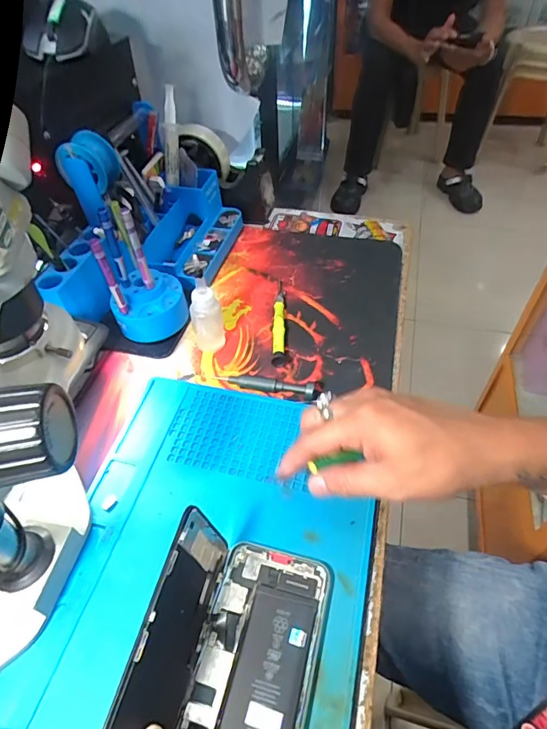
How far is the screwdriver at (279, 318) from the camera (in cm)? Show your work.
Edges: (278, 282), (278, 366)
Physical span across the line of sight: about 9.1 cm
Apparent span = 366 - 282 = 84 px
Focal length: about 460 px
Depth = focal length * physical span / apparent span = 460 * 9.1 / 84 = 49.8 cm
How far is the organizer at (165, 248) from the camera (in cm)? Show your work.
Edges: (55, 163), (243, 224)
Physical span across the line of sight: about 21.9 cm
Apparent span = sqrt((243 - 55)^2 + (224 - 163)^2) = 198 px
Depth = focal length * physical span / apparent span = 460 * 21.9 / 198 = 50.9 cm
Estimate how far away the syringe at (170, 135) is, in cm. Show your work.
Edges: (168, 83), (172, 186)
Physical span across the line of sight: about 12.9 cm
Apparent span = sqrt((172 - 168)^2 + (186 - 83)^2) = 103 px
Depth = focal length * physical span / apparent span = 460 * 12.9 / 103 = 57.6 cm
